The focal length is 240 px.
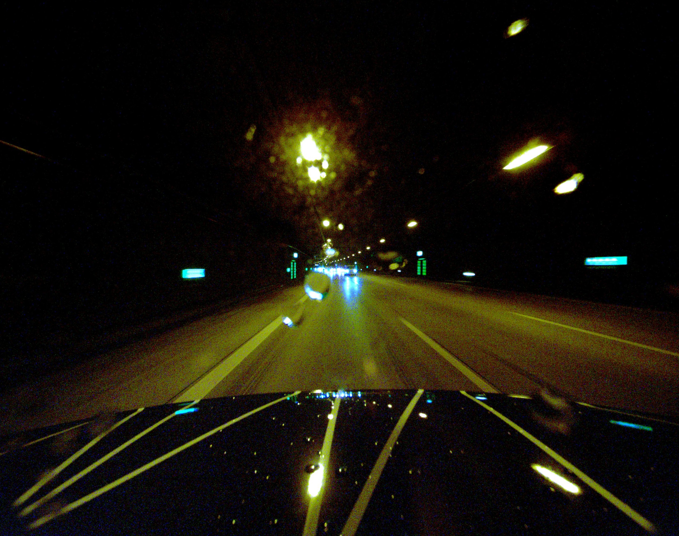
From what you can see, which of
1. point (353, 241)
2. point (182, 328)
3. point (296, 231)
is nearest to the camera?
point (182, 328)

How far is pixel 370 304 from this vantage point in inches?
409

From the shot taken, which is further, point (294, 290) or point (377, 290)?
point (294, 290)

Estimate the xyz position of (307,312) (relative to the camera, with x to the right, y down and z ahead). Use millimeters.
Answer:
(-1281, 1593, 9201)

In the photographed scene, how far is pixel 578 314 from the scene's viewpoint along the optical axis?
733 cm

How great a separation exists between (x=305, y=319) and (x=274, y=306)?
3.52 meters

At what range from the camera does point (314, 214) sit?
15.0m

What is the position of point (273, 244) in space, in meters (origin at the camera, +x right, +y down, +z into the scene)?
(-5.49, -2.11, 19.46)

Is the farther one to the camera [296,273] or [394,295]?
[296,273]

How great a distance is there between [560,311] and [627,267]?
3530mm

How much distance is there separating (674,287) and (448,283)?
12799 mm

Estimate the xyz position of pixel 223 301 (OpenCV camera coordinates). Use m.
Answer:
(-5.67, 1.48, 11.52)

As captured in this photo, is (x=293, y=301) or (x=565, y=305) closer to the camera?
(x=565, y=305)

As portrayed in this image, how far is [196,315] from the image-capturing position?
8347 millimetres

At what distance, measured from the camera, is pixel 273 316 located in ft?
28.2

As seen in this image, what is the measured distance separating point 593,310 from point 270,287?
60.2 feet

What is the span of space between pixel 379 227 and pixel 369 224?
176 cm

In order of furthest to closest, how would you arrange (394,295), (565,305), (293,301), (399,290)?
(399,290) > (394,295) > (293,301) > (565,305)

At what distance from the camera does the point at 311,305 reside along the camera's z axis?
1076 cm

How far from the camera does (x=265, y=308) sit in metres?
10.3

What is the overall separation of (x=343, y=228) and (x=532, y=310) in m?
15.0

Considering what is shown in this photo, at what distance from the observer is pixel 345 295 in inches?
544

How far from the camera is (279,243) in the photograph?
74.9ft
